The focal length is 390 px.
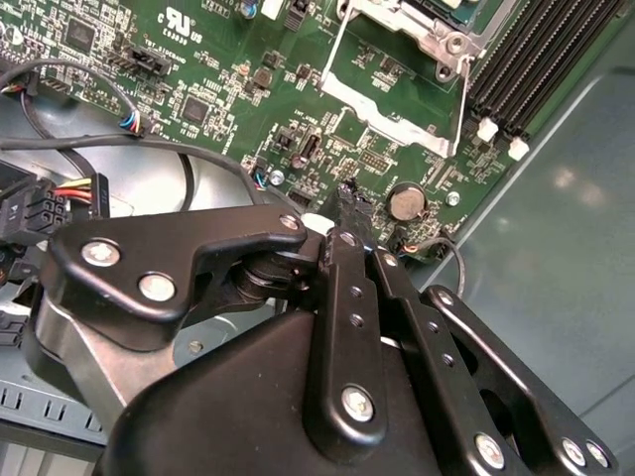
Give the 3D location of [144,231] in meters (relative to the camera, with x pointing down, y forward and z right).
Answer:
(-0.001, 0.081, -0.036)

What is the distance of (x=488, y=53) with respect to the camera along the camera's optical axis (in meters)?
0.186

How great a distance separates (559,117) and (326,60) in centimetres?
12.2

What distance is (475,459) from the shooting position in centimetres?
6.3

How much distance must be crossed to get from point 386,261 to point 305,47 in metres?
0.115

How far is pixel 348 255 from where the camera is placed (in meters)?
0.114

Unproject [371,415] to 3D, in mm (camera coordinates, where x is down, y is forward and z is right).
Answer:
(29, 64, 9)

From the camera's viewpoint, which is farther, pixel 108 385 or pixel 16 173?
pixel 16 173

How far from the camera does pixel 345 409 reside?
0.061m

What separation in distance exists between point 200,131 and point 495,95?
0.489ft

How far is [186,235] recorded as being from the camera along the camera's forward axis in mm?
87

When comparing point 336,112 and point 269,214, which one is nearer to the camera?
point 269,214

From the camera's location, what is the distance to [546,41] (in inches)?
7.22

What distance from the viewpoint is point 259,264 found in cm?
11.3

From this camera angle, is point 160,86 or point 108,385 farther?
point 160,86

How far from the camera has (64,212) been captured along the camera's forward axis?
13.2 cm

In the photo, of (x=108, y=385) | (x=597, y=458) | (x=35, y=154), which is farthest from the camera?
(x=35, y=154)

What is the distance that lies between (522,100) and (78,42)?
0.701 ft

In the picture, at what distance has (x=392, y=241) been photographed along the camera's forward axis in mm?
235

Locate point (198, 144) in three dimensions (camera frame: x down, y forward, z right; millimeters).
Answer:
(-48, 204, -61)

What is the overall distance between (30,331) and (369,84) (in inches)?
6.70

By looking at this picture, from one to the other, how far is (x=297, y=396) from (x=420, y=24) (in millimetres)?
170

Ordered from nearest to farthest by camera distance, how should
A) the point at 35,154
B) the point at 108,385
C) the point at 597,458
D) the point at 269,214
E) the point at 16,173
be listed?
the point at 108,385
the point at 597,458
the point at 269,214
the point at 16,173
the point at 35,154
